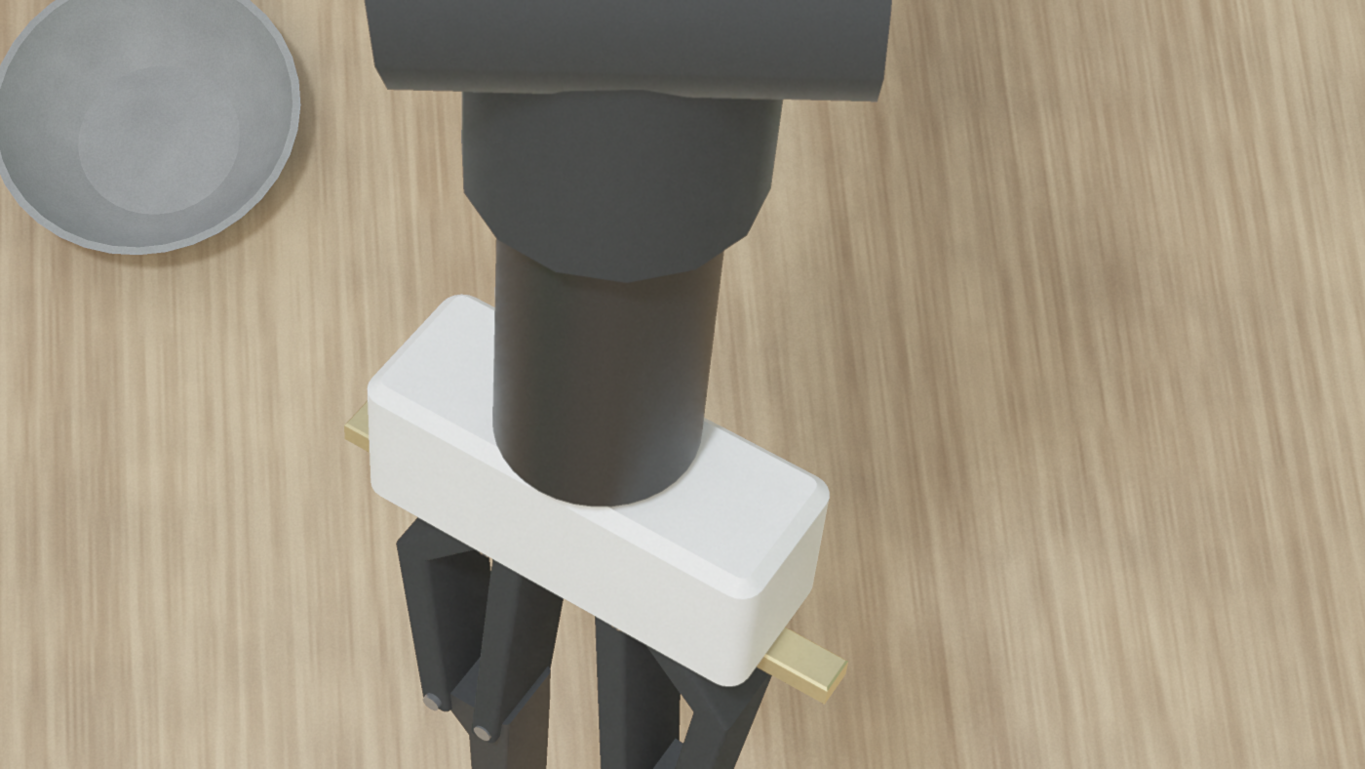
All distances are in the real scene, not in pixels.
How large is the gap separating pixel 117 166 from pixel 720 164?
599mm

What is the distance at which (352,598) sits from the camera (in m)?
0.95

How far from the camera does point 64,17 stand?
99.4 centimetres

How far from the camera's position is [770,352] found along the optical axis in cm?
97.8

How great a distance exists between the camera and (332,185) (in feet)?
3.28

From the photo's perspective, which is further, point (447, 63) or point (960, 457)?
point (960, 457)

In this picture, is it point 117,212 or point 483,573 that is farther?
point 117,212

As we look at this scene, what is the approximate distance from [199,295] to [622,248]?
22.09 inches

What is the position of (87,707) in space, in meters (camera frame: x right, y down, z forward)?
(-0.214, 0.116, 0.937)

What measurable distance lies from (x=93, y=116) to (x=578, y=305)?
0.58 m

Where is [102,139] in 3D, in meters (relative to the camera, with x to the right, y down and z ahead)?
(-0.223, -0.094, 1.003)

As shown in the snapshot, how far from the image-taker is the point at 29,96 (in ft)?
3.25

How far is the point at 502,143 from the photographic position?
0.45 m

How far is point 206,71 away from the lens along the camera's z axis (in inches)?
39.77

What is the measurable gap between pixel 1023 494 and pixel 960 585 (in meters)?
0.04

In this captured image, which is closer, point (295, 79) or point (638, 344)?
point (638, 344)

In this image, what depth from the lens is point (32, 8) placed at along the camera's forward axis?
40.35 inches
